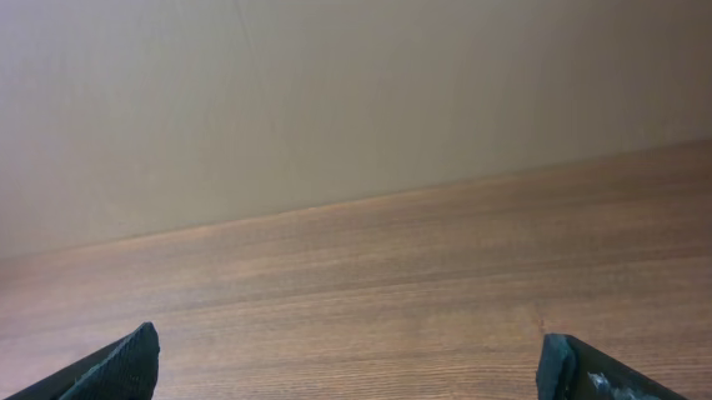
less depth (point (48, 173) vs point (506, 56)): Point (506, 56)
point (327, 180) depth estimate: 64.1 cm
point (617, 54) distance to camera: 51.6 cm
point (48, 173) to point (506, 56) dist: 76.0 cm
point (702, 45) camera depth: 50.1 cm
